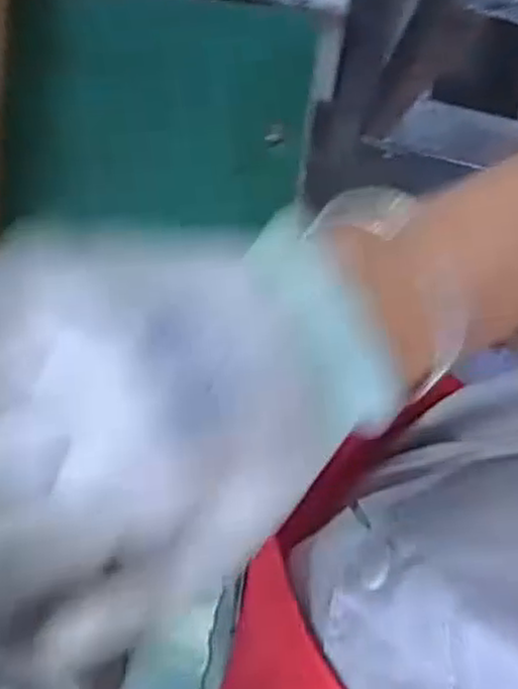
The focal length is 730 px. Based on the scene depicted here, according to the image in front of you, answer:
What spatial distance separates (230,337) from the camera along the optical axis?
182 millimetres

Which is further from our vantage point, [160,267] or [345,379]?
[345,379]

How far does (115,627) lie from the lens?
0.627 ft

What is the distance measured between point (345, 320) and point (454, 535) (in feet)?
0.239

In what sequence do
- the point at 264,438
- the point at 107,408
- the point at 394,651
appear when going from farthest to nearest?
the point at 394,651
the point at 264,438
the point at 107,408

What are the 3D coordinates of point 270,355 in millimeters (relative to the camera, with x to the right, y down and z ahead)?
(3, 2, 189)

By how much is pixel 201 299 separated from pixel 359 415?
56 mm

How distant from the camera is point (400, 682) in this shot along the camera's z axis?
0.697ft

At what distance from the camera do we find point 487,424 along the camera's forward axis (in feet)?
1.238

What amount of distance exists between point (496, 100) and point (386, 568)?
0.883 m

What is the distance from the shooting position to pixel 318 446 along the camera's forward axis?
0.197 metres

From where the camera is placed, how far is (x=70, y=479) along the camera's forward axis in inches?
6.33

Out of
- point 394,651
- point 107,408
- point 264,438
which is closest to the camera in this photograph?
point 107,408

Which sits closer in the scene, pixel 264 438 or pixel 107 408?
pixel 107 408

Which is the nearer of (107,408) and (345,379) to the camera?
(107,408)

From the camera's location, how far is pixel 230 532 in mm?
188

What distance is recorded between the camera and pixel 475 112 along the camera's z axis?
0.963m

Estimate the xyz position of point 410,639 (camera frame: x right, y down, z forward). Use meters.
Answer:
(0.042, 0.079, 0.212)

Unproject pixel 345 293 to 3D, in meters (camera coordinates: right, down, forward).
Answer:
(0.025, -0.015, 0.205)

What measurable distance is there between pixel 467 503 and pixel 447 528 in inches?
0.62

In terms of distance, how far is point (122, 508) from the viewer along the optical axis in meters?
0.164

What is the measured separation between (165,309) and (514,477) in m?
0.139

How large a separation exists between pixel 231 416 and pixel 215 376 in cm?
1.0
